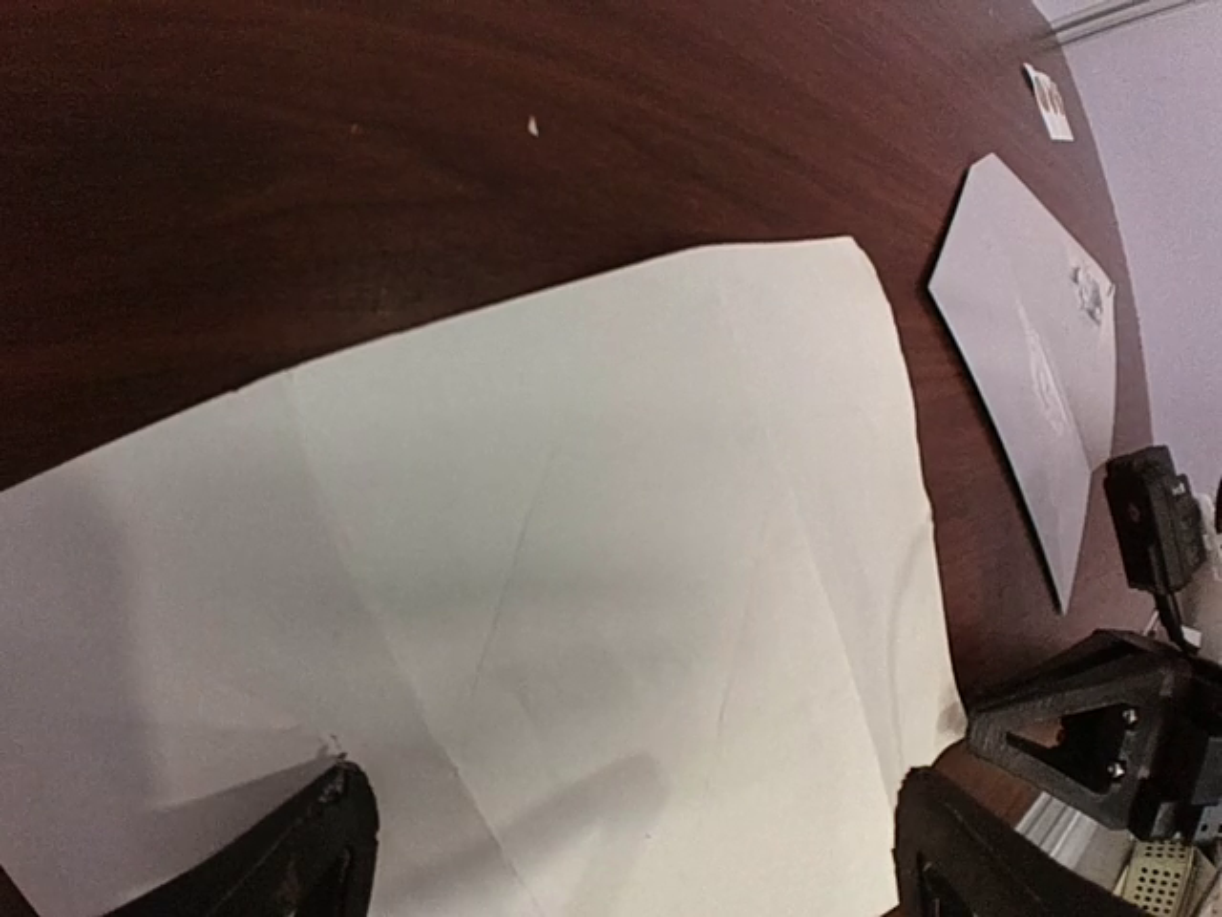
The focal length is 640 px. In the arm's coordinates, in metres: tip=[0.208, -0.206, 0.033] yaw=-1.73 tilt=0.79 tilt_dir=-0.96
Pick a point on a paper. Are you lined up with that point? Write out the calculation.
Paper: pixel (575, 554)
Going straight down, the gripper lands at: (549, 763)
Gap right in the picture ≈ 0.006 m
Gap up in the picture ≈ 0.040 m
Picture right, in the arm's axes = (cos(yaw), sin(yaw)) = (cos(-1.73), sin(-1.73)) = (-0.159, -0.987)
Picture up, in the arm's axes = (-sin(yaw), cos(yaw)) = (0.987, -0.159)
Move = gap right * picture right + gap up * picture up = 0.006 * (-0.159, -0.987) + 0.040 * (0.987, -0.159) = (0.039, -0.012) m
Target = tip + move = (0.208, -0.206) + (0.039, -0.012) = (0.247, -0.218) m
Length of the move = sqrt(0.039^2 + (-0.012)^2) = 0.041 m
Lined up (within 0.02 m)? 0.041 >= 0.02, so no
